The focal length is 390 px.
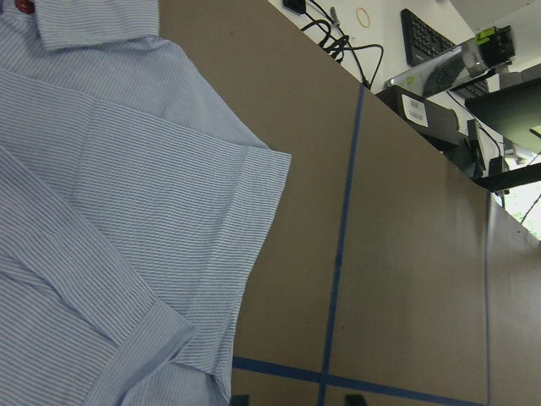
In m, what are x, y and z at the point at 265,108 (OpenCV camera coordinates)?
(-0.006, -0.107, 0.435)

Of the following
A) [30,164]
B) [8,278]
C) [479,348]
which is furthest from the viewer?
[479,348]

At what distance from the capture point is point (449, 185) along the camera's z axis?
69.3 centimetres

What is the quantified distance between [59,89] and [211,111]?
0.446 feet

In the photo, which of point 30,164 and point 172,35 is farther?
point 172,35

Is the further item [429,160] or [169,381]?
[429,160]

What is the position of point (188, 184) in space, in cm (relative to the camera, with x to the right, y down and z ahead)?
(-7.3, -1.8, 34.6)

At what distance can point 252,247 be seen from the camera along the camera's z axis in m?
0.367

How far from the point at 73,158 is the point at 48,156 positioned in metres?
0.017

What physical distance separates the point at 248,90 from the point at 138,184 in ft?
0.564

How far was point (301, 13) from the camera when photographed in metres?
0.681

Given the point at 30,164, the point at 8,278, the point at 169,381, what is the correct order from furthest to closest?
the point at 169,381 > the point at 30,164 > the point at 8,278

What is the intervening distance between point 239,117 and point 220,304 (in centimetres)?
19.1

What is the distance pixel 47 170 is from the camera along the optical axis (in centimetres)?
27.4

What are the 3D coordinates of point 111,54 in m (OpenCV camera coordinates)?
(-0.134, -0.126, 0.329)

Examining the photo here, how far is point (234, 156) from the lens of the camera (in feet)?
1.264

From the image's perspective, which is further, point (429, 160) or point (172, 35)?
point (429, 160)

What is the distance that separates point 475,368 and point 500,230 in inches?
12.38

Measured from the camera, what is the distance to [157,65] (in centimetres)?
35.2

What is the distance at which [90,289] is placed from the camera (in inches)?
10.79

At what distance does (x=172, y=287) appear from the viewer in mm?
313

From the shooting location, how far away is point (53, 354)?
0.251m

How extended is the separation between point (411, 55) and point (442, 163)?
1.154 ft
